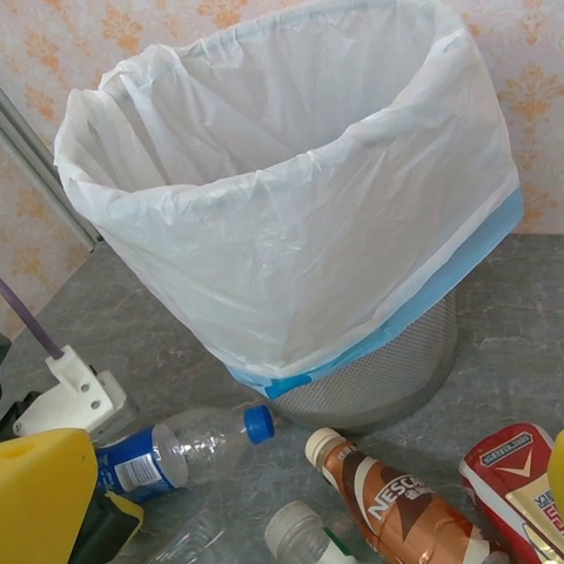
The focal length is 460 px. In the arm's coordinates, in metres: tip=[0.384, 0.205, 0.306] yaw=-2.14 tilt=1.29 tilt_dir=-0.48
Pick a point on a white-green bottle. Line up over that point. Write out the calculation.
White-green bottle: pixel (296, 535)
Going straight down, the gripper lands: below the image
Gap right in the image ≈ -0.091 m
Gap up in the image ≈ 0.068 m
Image right, in the arm's axes = (cos(yaw), sin(yaw)) = (cos(-2.14), sin(-2.14)) = (-0.539, -0.842)
Image up, in the arm's axes = (-sin(yaw), cos(yaw)) = (0.842, -0.539)
Move = gap right × image right + gap up × image up = -0.091 × (-0.539, -0.842) + 0.068 × (0.842, -0.539) = (0.106, 0.040) m
Goal = tip + move = (0.384, 0.205) + (0.106, 0.040) = (0.490, 0.245) m
Distance to move = √(0.106² + 0.040²) = 0.113 m
Lined up to begin with (within 0.02 m)? 0.113 ≥ 0.02, so no
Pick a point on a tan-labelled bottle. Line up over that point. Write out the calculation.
Tan-labelled bottle: pixel (405, 522)
Going straight down, the gripper lands: below the image
Gap right in the image ≈ -0.012 m
Gap up in the image ≈ 0.062 m
Image right, in the arm's axes = (cos(yaw), sin(yaw)) = (cos(-2.14), sin(-2.14)) = (-0.539, -0.842)
Image up, in the arm's axes = (-sin(yaw), cos(yaw)) = (0.842, -0.539)
Move = gap right × image right + gap up × image up = -0.012 × (-0.539, -0.842) + 0.062 × (0.842, -0.539) = (0.059, -0.023) m
Goal = tip + move = (0.384, 0.205) + (0.059, -0.023) = (0.443, 0.182) m
Distance to move = √(0.059² + (-0.023)²) = 0.063 m
Lined up to begin with (within 0.02 m)? 0.063 ≥ 0.02, so no
